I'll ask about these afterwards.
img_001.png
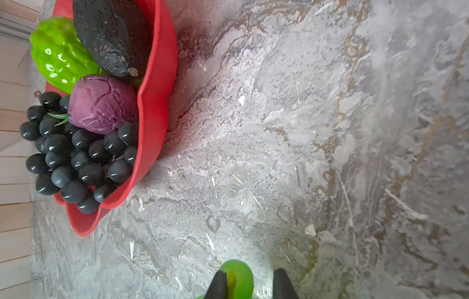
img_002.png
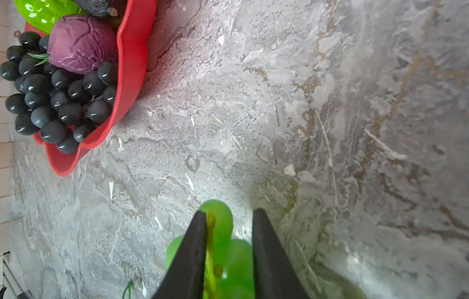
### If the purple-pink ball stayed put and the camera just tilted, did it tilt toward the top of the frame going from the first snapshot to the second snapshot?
no

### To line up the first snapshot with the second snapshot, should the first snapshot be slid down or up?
up

